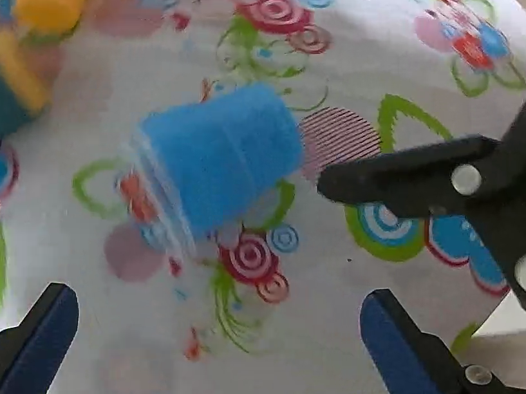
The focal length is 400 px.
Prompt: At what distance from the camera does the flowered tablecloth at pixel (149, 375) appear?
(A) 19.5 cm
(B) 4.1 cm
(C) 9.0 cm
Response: (A)

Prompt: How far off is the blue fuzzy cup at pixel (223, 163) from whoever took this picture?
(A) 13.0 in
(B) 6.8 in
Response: (B)

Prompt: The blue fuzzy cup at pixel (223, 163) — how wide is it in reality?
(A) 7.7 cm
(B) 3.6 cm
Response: (A)

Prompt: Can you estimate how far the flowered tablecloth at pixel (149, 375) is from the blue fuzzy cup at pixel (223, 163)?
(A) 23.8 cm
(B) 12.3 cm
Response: (B)

